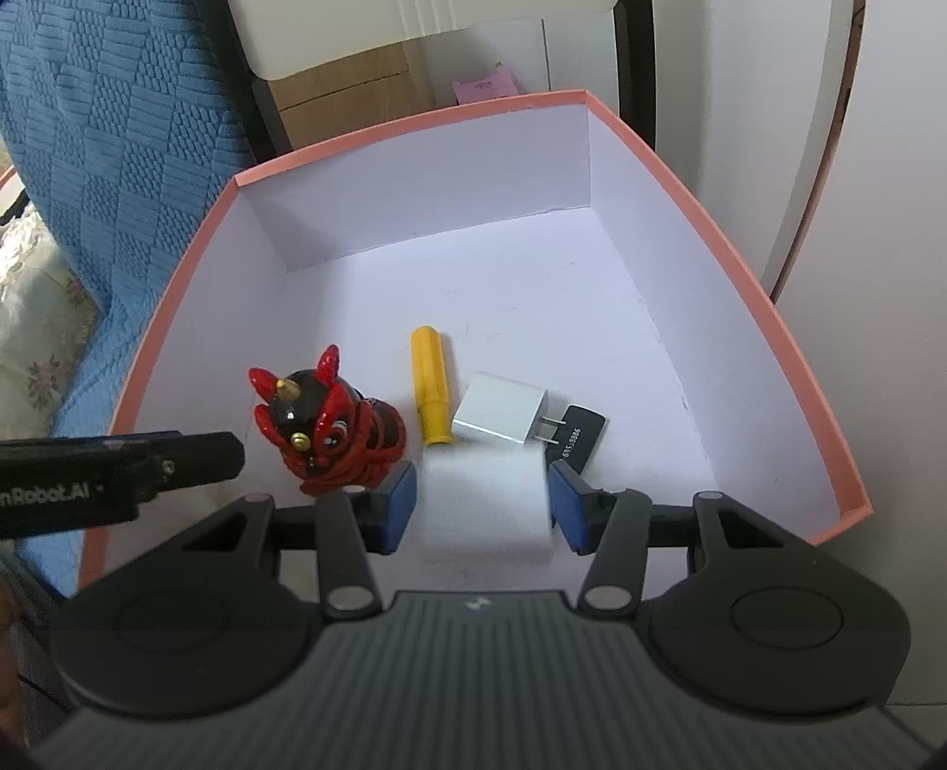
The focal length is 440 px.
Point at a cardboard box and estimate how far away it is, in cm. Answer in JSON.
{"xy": [350, 77], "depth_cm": 63.6}
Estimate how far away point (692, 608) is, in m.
0.050
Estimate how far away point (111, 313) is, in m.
0.427
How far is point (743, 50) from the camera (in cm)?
22.3
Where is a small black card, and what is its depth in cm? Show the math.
Pixel: (577, 435)
Endpoints: (555, 430), (593, 449)
Apparent span = sqrt((593 - 555)^2 + (449 - 430)^2) = 42 px
Real span: about 2.3 cm
Distance from the camera = focal length * real span / apparent span = 440 * 2.3 / 42 = 24.1 cm
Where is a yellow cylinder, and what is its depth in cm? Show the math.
Pixel: (431, 385)
Endpoints: (412, 388), (448, 383)
Apparent span = sqrt((448 - 412)^2 + (388 - 383)^2) = 36 px
Real span: about 2.2 cm
Distance from the camera = focal length * real span / apparent span = 440 * 2.2 / 36 = 26.9 cm
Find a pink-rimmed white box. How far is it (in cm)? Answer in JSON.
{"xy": [734, 263], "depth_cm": 15.7}
